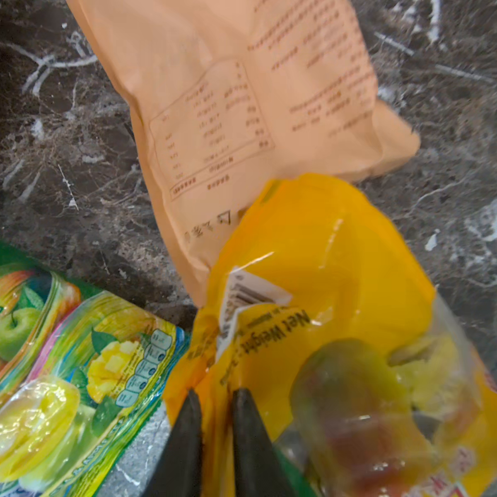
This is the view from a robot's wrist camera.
If a laser pointer's dot moved from the tan pouch to the green packet near (8, 370) on a screen displaying this picture, would it travel left or right? Return JSON.
Answer:
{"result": "left"}
Pushing the green packet near (8, 370) in a straight line until it touches the tan pouch: which way does the green packet near (8, 370) travel in the camera's view, right or left? Return JSON.
Answer:
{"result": "right"}
If objects were handed over in order from the top of the image to the bottom, which of the tan pouch or the green packet near (8, 370) would be handed over last? Return JSON.
Answer:
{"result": "the green packet"}
